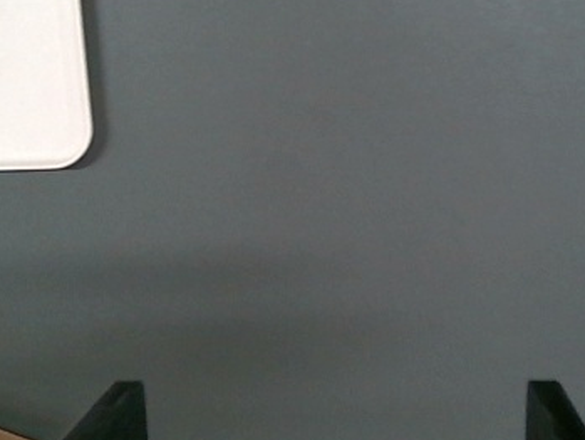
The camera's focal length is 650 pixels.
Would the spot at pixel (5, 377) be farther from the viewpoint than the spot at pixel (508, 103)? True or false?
true

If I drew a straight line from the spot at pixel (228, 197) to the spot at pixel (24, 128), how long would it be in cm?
17.8

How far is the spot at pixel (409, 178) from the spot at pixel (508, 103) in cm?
10.1

